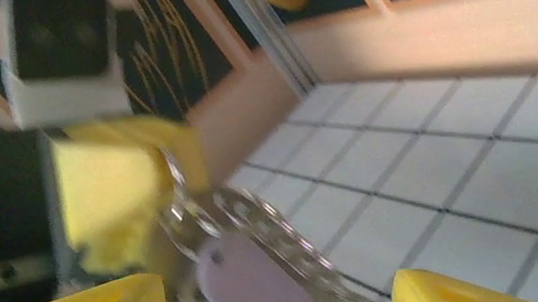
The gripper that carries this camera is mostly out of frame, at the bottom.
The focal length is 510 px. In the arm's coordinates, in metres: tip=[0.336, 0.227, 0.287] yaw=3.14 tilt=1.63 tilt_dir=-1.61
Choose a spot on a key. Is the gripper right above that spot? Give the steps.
Key: at (249, 301)
Spot straight below the gripper: below the picture
Offset right in the picture ≈ -0.029 m
Offset up in the picture ≈ 0.044 m
Picture right, in the arm's axes = (cos(yaw), sin(yaw)) = (cos(3.14), sin(3.14)) = (-1.000, 0.002)
Picture up, in the arm's axes = (-sin(yaw), cos(yaw)) = (-0.002, -1.000)
Move = offset right × picture right + offset up × picture up = -0.029 × (-1.000, 0.002) + 0.044 × (-0.002, -1.000) = (0.029, -0.044) m
Target = tip + move = (0.336, 0.227) + (0.029, -0.044) = (0.365, 0.183) m
Distance to move = √(0.029² + (-0.044)²) = 0.053 m
Lined up (within 0.02 m)? 0.053 ≥ 0.02, so no
